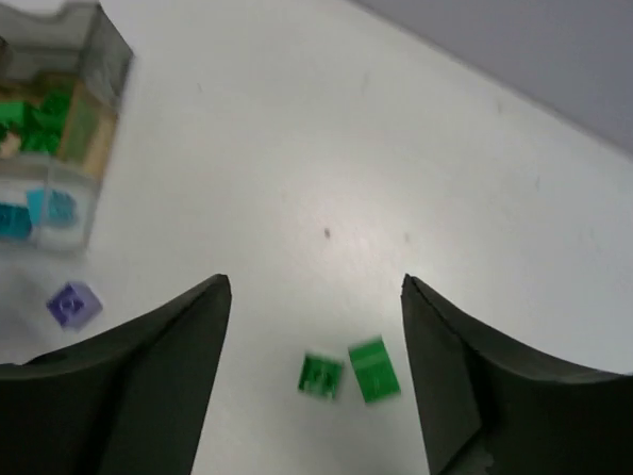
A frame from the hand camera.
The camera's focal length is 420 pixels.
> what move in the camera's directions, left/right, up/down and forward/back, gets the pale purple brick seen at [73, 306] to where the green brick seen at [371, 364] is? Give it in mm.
right 272 mm, then down 43 mm, then back 34 mm
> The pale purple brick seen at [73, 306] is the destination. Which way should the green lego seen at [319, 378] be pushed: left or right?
left
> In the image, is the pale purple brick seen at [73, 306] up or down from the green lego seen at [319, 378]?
up
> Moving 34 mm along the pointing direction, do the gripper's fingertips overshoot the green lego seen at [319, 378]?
no
